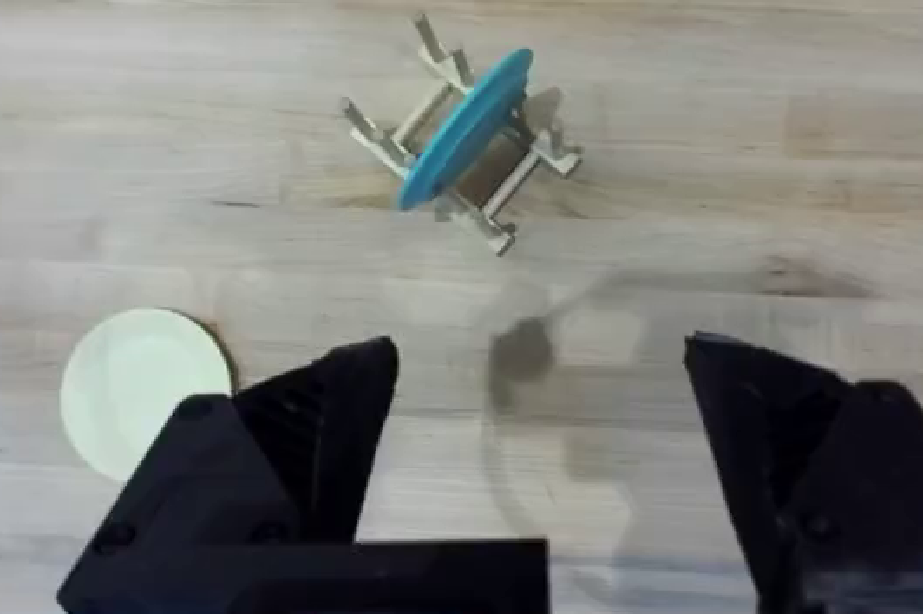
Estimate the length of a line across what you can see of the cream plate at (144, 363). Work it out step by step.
Physical size ≈ 11.7 cm
Edges: (68, 438), (200, 328)
Apparent size = √((200 - 68)² + (438 - 328)²) = 172 px
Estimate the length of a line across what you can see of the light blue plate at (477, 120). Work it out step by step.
Physical size ≈ 10.5 cm
Edges: (405, 209), (532, 53)
Apparent size = √((532 - 405)² + (209 - 53)²) = 201 px
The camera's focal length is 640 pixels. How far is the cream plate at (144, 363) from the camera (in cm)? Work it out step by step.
Distance from the camera = focal length × physical size / apparent size = 640 × 11.7 / 172 = 43.5 cm
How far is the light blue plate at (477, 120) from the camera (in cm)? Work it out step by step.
Distance from the camera = focal length × physical size / apparent size = 640 × 10.5 / 201 = 33.4 cm
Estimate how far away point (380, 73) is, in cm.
43.0
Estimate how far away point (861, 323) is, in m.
0.406
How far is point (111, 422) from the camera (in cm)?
42.0
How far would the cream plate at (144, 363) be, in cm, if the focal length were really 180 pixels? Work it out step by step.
Distance from the camera = focal length × physical size / apparent size = 180 × 11.7 / 172 = 12.2 cm
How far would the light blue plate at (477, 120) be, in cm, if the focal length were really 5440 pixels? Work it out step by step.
Distance from the camera = focal length × physical size / apparent size = 5440 × 10.5 / 201 = 284.2 cm
